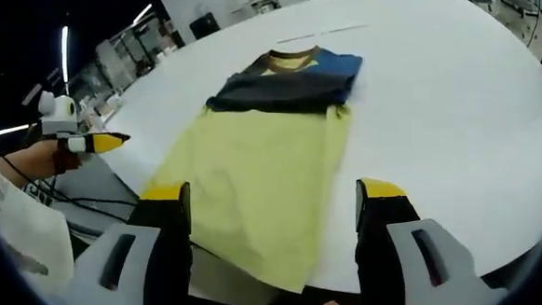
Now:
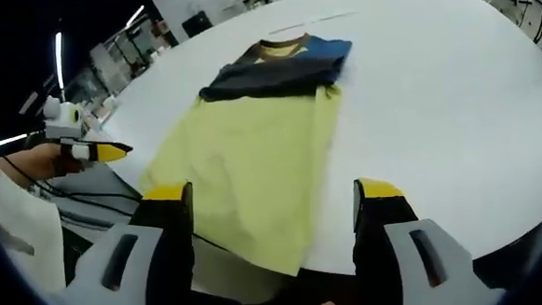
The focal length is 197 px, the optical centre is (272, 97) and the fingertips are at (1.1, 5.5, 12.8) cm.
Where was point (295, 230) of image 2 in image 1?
[301, 248]
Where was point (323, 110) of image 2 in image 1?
[334, 130]
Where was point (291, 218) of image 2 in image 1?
[298, 235]
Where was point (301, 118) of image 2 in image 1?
[310, 136]
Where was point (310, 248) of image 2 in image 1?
[315, 266]
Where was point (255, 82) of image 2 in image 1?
[264, 95]
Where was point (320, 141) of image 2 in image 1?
[330, 160]
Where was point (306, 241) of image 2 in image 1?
[312, 258]
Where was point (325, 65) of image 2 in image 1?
[336, 84]
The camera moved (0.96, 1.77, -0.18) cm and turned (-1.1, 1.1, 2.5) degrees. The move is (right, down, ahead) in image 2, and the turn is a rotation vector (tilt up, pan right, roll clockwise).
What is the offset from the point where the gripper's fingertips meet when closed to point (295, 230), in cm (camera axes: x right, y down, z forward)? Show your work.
Same point in image 1: (301, 248)
Lens distortion: too large to triangulate
Depth: about 14.4 cm
Right of the camera: about 2.1 cm
Down from the camera: about 11.7 cm
From the fingertips = (right, down, depth) - fingertips = (2.1, 11.7, 14.4) - (1.1, 5.5, 12.8) = (1.0, 6.2, 1.6) cm
Between the fingers? no
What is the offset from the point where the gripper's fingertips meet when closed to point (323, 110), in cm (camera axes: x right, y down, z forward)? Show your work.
Same point in image 1: (334, 130)
Lens distortion: too large to triangulate
Depth: about 24.8 cm
Right of the camera: about 6.6 cm
Down from the camera: about 1.7 cm
From the fingertips = (right, down, depth) - fingertips = (6.6, 1.7, 24.8) - (1.1, 5.5, 12.8) = (5.5, -3.8, 12.0) cm
Between the fingers? no
